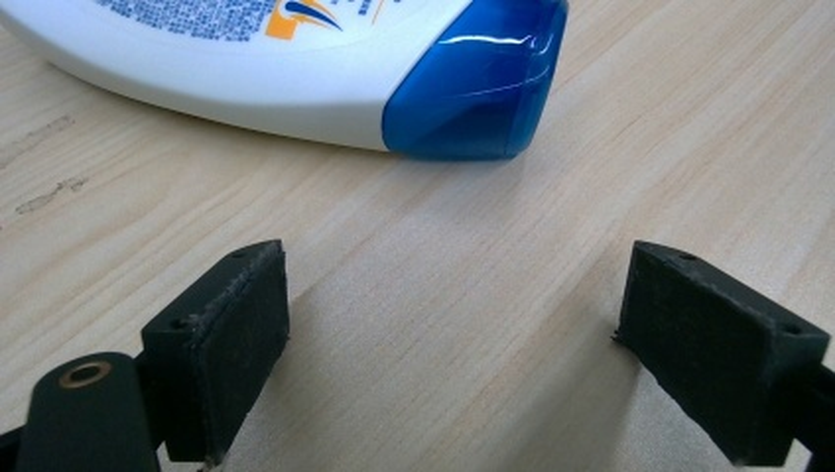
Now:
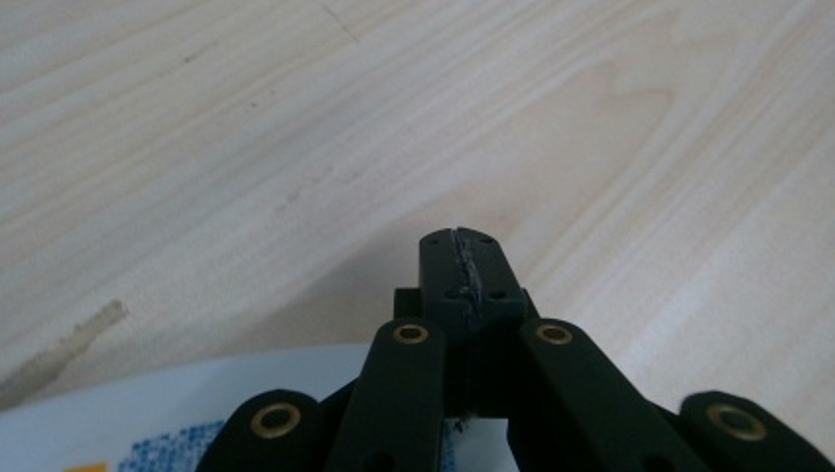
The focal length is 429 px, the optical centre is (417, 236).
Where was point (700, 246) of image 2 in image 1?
[591, 53]
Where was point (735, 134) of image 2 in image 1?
out of view
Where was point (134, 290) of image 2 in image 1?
[84, 112]
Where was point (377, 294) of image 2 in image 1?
hidden
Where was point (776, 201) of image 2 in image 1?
[663, 19]
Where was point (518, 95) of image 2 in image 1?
out of view
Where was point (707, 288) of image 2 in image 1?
[603, 80]
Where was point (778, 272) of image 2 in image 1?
[672, 66]
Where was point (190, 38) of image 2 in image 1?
out of view
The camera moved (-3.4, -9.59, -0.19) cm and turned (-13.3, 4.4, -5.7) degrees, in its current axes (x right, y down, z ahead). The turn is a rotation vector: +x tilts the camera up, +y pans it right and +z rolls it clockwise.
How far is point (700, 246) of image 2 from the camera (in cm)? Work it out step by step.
Same point in image 1: (591, 53)
Lens distortion: small
Corrected for the turn = (591, 53) rotated by (13.3, -4.4, 5.7) degrees = (598, -52)
Parallax in y = -52 - 246 = -298 px
Pixels from centre = -52 - 236 = -288 px
Depth = (focal length * move down - pixels from centre * move ahead) / parallax = (429 * (-9.59) - (-288) * (-0.19)) / (-298) = (-4114.11 - 54.72) / (-298) = -4168.83 / (-298) = 14.0 cm
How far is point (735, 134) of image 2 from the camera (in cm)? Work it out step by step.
Same point in image 1: out of view, so can't triangulate
Depth ≈ 15.2 cm
